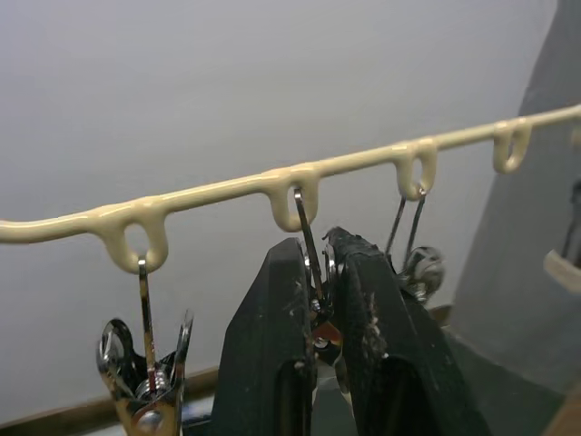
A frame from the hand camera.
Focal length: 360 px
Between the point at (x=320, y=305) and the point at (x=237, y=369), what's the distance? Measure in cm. 3.7 centimetres
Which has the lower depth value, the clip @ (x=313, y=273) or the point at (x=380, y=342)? The point at (x=380, y=342)
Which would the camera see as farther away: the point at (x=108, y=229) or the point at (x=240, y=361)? The point at (x=108, y=229)
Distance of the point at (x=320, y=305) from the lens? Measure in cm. 9.3 centimetres
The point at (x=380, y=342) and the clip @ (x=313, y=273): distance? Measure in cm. 3.3 centimetres
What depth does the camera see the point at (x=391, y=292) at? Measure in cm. 7.1 centimetres
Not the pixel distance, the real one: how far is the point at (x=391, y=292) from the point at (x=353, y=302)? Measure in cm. 0.8 centimetres
